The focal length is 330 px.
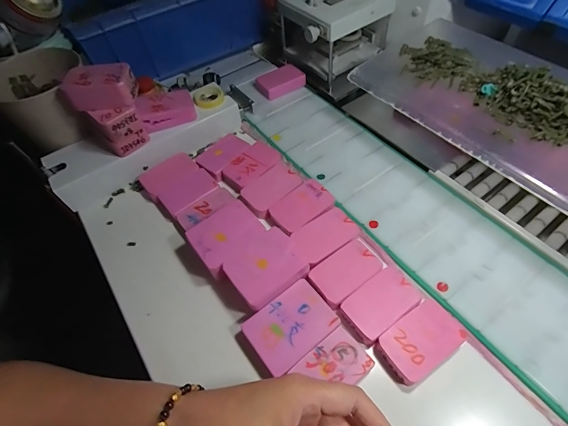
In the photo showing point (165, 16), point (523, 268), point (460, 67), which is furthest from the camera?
point (165, 16)

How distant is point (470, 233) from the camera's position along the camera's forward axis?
1.171 ft

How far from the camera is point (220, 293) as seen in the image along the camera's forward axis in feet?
1.15

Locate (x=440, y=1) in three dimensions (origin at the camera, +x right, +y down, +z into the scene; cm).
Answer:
(21.8, -29.4, 45.1)

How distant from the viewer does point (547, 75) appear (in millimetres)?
305

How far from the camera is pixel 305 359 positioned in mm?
290

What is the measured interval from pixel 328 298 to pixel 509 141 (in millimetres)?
227

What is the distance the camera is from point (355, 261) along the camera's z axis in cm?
34.0

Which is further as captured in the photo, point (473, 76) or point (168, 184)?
point (168, 184)

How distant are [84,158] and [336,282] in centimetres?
35.2

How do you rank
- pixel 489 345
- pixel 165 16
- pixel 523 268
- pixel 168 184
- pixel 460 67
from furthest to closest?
pixel 165 16
pixel 168 184
pixel 460 67
pixel 523 268
pixel 489 345

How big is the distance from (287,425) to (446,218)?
277 mm

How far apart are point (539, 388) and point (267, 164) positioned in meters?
0.35

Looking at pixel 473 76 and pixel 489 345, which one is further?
pixel 473 76

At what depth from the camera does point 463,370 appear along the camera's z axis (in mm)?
680

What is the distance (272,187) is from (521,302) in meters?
0.29

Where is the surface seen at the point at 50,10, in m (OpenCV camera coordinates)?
(-0.288, -0.249, 0.410)

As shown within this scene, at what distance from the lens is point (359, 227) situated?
0.37 meters

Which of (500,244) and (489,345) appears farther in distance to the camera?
(500,244)

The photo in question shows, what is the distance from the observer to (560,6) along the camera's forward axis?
352 millimetres

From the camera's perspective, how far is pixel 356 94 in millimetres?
530

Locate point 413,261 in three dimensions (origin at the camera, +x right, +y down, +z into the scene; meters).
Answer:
(0.139, 0.052, 0.346)

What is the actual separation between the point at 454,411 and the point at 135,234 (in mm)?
708
